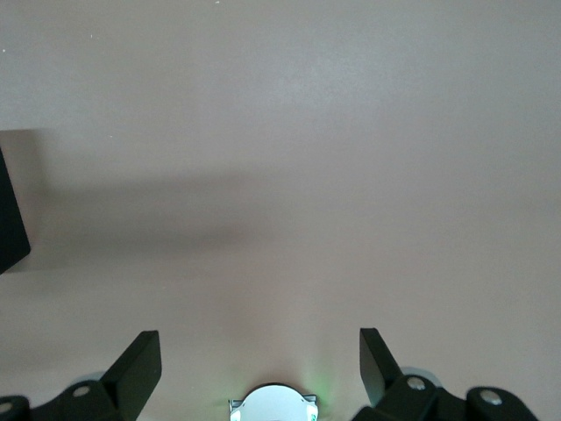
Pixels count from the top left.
Operator: what depth is the spot at x=207, y=190 at
Measure in m. Return JSON.
Robot: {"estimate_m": 0.602}
Operator: The spot at x=422, y=396 or the spot at x=50, y=144: which one is nearer the camera? Return JSON.
Robot: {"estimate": "spot at x=422, y=396"}
Operator: Next, the distance between the spot at x=422, y=396 and the spot at x=424, y=124. Measure in m. Return JSON.
Robot: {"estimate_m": 0.570}
Operator: Could you work out the distance between the spot at x=113, y=111 and the spot at x=31, y=51 (m)? Return JSON.
Robot: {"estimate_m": 0.148}
